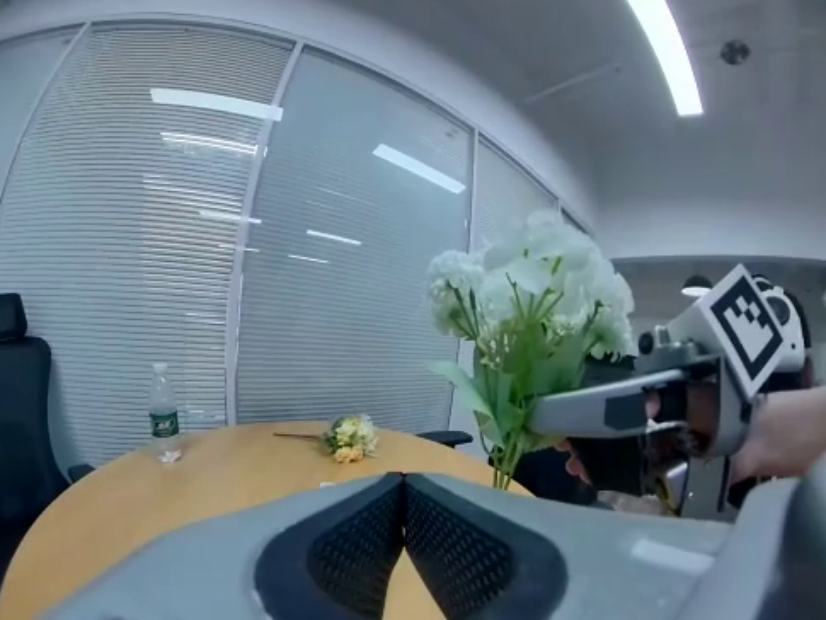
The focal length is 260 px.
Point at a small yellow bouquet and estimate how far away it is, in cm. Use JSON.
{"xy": [351, 438], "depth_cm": 66.0}
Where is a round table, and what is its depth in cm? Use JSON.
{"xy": [183, 489], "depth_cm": 38.5}
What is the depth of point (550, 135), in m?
1.87
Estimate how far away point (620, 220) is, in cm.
234.9
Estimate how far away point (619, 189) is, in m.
2.33
